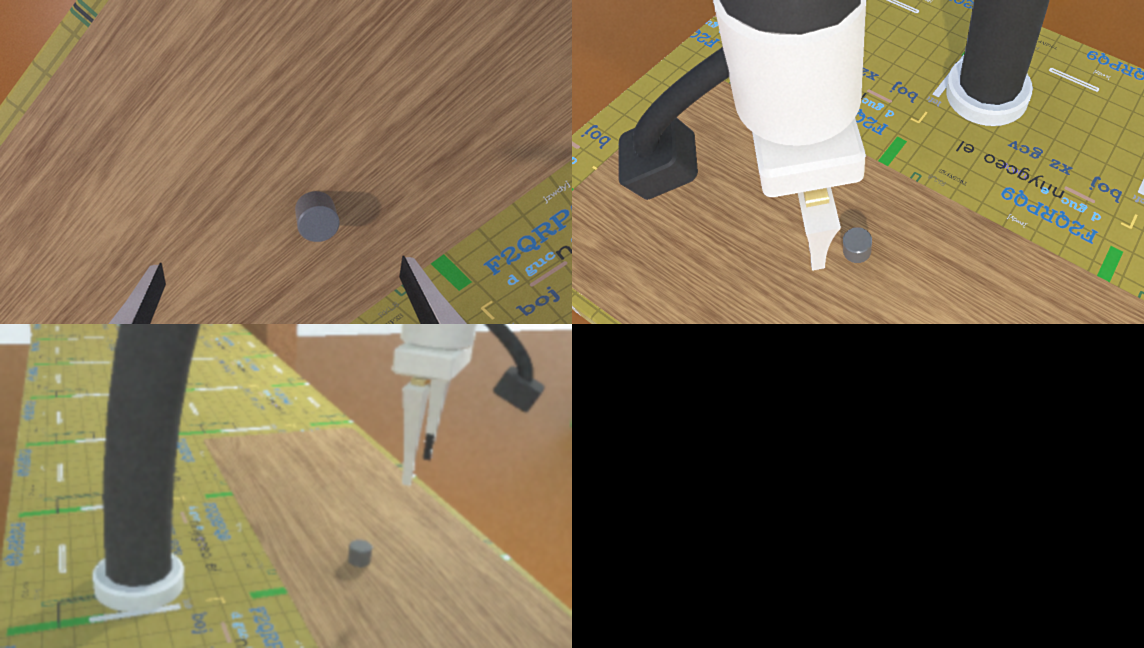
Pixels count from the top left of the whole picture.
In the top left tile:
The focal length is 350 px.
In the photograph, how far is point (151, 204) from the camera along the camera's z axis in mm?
229

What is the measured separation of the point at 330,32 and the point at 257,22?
40 millimetres

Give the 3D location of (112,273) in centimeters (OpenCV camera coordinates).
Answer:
(-12.2, 7.8, 24.9)

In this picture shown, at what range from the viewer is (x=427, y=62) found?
20.1cm

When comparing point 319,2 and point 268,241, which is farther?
point 268,241

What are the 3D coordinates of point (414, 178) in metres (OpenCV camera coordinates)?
(0.083, 0.011, 0.230)

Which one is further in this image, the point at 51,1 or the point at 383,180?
the point at 51,1

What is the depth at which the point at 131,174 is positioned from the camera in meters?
0.22

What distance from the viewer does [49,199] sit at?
0.22 metres

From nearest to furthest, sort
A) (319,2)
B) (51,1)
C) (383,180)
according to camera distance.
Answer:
(319,2) → (383,180) → (51,1)

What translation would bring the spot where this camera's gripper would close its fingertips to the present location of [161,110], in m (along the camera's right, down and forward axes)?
(-0.071, -0.064, 0.090)

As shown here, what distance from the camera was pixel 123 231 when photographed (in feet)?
0.77

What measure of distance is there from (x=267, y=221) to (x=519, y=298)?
21.0 cm

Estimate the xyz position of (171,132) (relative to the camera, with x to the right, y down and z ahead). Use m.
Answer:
(-0.068, -0.017, 0.210)

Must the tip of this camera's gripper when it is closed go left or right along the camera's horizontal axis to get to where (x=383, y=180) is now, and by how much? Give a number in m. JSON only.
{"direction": "right", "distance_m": 0.064}

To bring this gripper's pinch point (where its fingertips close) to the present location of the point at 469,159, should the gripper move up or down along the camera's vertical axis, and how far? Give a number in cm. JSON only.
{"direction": "up", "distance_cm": 3.6}

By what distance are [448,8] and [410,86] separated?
0.146 ft

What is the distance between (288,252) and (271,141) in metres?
0.08

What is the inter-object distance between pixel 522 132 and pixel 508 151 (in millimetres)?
14

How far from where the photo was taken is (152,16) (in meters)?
0.18

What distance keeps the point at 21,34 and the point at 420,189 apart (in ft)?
3.60

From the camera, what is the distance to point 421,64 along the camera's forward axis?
20.1 cm

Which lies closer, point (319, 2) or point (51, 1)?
point (319, 2)

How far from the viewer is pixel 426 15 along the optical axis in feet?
0.63

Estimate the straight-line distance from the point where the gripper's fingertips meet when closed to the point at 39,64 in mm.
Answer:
177

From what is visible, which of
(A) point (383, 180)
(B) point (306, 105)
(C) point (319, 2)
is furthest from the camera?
(A) point (383, 180)

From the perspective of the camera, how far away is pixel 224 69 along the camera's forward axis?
0.647ft
